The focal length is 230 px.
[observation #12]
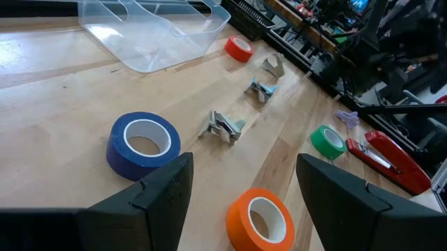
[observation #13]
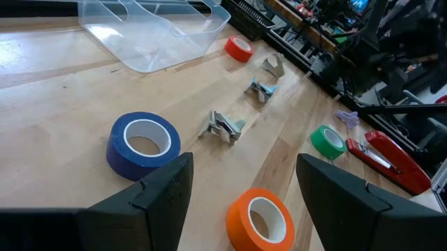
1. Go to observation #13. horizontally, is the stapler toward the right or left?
right
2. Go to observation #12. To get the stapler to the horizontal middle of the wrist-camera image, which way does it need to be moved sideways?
left
